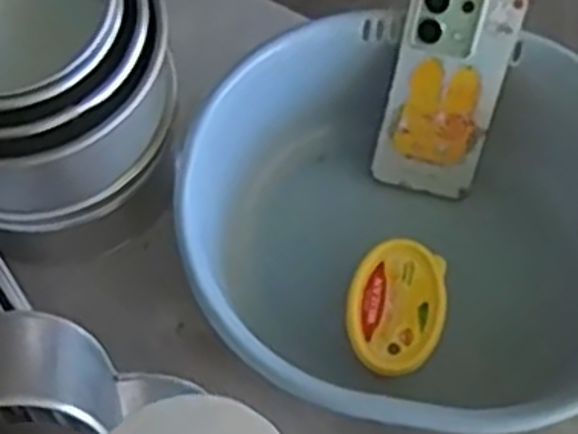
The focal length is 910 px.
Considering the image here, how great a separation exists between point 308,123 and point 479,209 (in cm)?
14.4

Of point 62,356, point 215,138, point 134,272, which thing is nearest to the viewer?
point 62,356

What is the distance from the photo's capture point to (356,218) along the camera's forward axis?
723mm

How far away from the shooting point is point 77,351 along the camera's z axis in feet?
1.74

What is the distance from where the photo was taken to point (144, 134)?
58.5cm

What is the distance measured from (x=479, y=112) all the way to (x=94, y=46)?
0.925 ft

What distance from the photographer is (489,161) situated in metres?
0.70

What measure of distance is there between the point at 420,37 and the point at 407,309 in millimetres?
190

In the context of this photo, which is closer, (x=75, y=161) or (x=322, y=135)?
(x=75, y=161)

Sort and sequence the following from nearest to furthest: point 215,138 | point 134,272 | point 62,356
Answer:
point 62,356 → point 215,138 → point 134,272

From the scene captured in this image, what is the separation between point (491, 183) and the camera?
2.279 feet

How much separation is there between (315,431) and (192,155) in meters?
0.21

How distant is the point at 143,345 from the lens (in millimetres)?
665

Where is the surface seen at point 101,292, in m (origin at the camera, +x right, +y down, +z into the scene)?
(-0.140, 0.056, 0.681)

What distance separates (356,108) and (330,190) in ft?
0.23

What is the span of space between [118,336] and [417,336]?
21.8 cm

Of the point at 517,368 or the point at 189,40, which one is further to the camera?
the point at 189,40

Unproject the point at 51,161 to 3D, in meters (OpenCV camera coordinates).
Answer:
(-0.139, -0.032, 0.531)

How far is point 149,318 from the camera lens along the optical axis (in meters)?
0.67

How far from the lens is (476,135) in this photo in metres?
0.68

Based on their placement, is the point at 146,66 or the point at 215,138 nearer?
the point at 146,66

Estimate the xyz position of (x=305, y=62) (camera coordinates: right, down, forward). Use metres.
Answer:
(0.012, -0.110, 0.651)

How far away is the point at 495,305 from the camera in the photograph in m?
0.66
